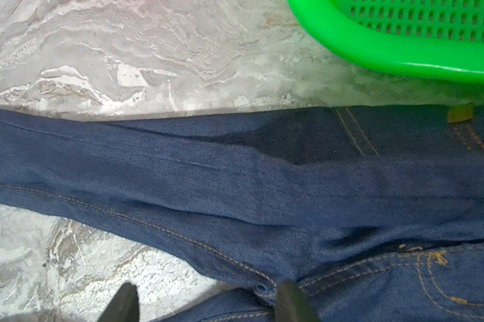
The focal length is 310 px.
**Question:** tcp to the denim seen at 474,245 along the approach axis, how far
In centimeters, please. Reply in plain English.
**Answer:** The approach-axis offset between the TCP and the denim seen at 474,245 is 7 cm.

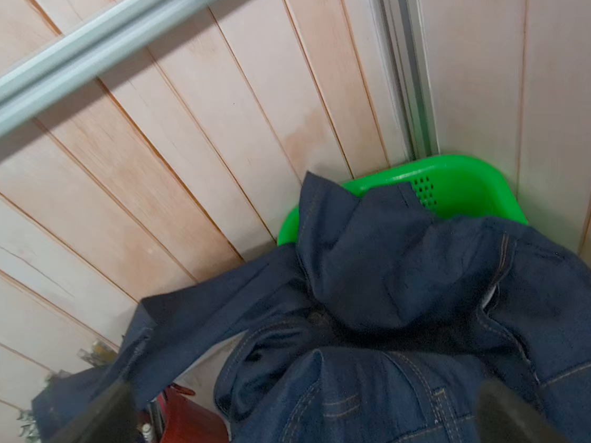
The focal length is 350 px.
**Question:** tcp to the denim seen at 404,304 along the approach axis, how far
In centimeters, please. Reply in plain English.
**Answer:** The approach-axis offset between the TCP and the denim seen at 404,304 is 23 cm.

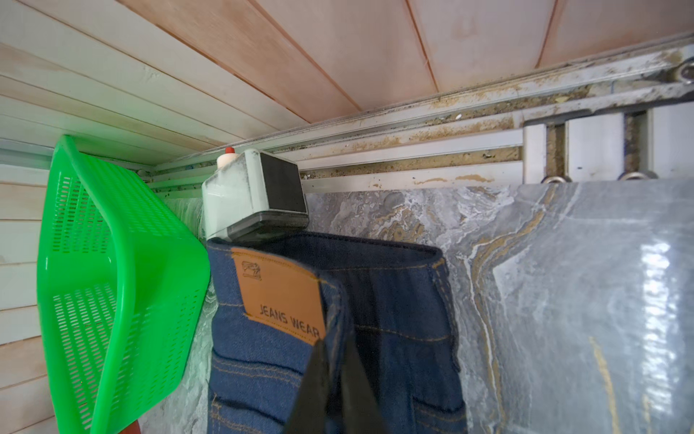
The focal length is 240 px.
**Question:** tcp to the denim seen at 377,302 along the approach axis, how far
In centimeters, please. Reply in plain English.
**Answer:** The approach-axis offset between the TCP and the denim seen at 377,302 is 5 cm.

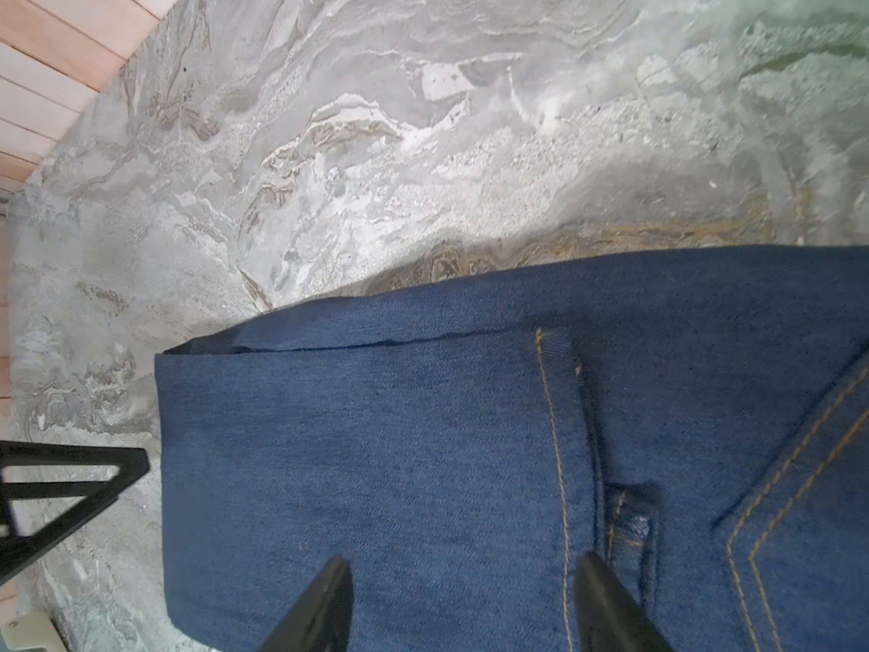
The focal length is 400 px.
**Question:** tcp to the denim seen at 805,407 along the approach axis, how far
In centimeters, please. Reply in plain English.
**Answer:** The approach-axis offset between the TCP and the denim seen at 805,407 is 5 cm.

